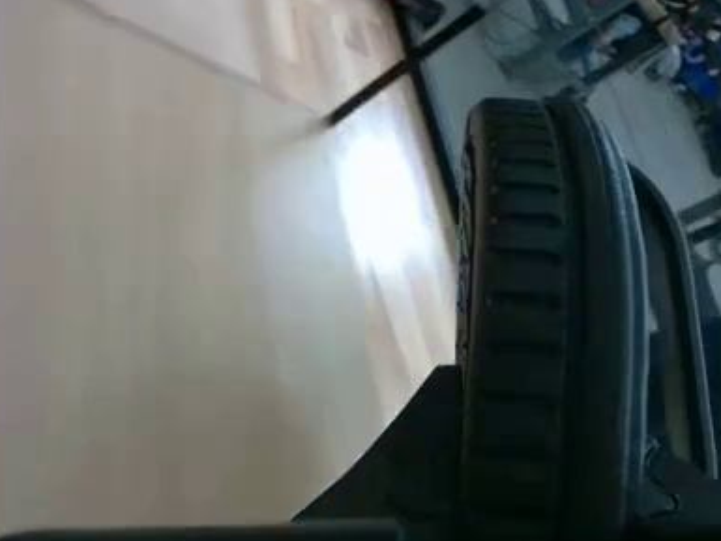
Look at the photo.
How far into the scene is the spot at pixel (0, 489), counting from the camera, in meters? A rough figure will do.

About 0.22 m.

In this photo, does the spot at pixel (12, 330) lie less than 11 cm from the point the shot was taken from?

Nope.

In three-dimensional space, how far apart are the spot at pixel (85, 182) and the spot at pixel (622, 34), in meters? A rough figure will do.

About 3.82 m.

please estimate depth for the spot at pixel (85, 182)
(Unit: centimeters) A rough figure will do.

About 28 cm.

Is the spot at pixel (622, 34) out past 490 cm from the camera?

Nope.

